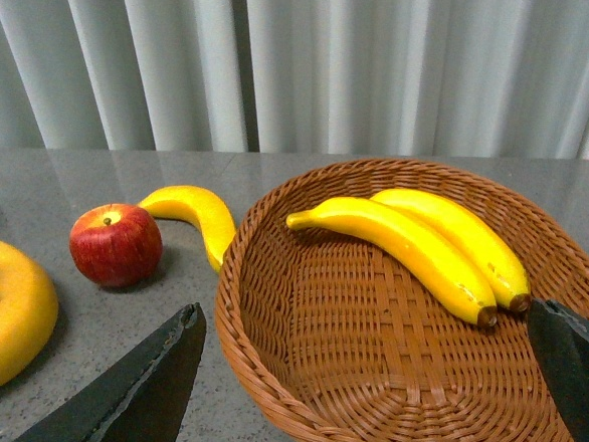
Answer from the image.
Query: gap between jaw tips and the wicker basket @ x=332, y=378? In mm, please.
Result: roughly 175 millimetres
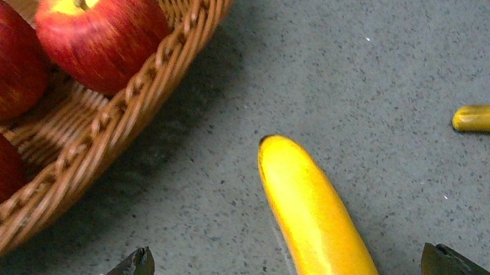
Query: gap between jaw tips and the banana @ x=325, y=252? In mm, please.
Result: roughly 62 millimetres
